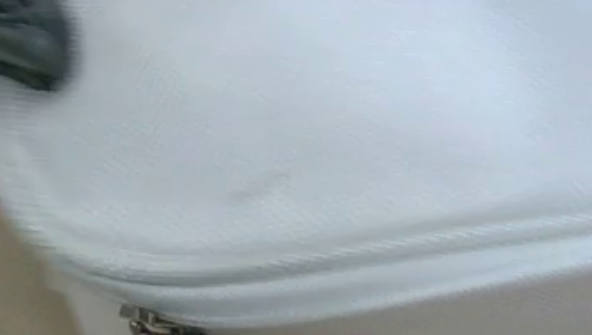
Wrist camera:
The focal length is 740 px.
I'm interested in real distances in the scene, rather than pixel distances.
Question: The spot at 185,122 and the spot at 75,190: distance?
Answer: Roughly 1 inch.

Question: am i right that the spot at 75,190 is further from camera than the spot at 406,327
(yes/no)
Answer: No.

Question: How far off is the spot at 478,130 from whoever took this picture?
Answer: Roughly 6 inches.

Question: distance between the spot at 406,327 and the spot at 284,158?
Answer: Roughly 2 inches.

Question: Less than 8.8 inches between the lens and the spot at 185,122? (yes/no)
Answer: Yes.

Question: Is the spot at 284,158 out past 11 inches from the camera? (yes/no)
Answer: No.

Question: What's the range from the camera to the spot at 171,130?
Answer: Roughly 6 inches.

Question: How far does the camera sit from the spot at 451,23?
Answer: Roughly 6 inches.

